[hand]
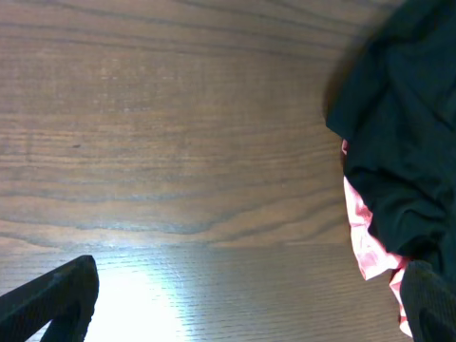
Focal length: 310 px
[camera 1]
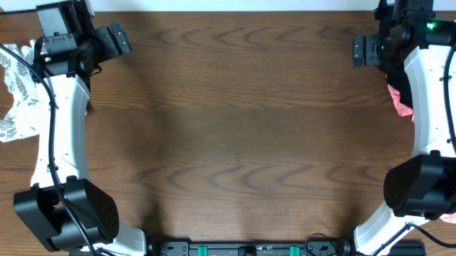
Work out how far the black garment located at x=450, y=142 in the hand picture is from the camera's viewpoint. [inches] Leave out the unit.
11.1
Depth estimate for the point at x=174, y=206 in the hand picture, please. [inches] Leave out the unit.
12.1
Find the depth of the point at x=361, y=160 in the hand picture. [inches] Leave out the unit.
11.5
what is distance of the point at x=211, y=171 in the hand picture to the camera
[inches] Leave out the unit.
12.2
